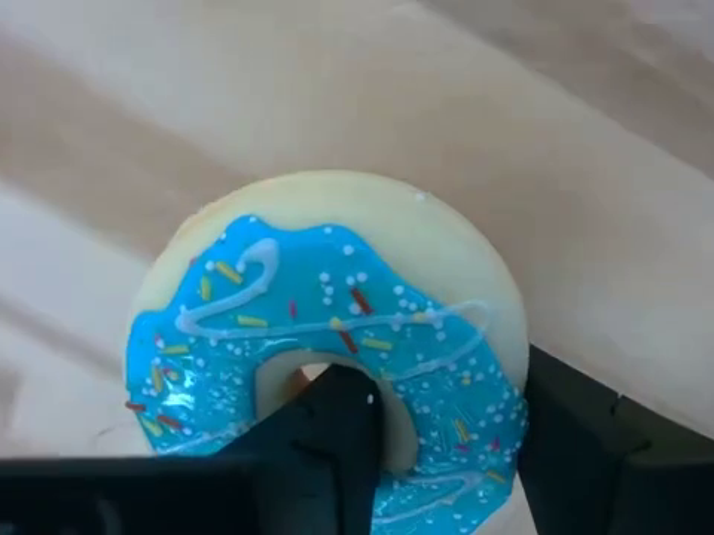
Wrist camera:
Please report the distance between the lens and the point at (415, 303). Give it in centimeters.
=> 7.5 cm
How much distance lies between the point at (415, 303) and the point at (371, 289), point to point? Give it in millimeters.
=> 7 mm
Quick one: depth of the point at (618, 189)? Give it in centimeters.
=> 10.8 cm
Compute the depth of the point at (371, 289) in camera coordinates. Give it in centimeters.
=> 7.5 cm
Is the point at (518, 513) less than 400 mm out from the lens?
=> yes
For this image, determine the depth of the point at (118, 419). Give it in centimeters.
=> 16.1 cm
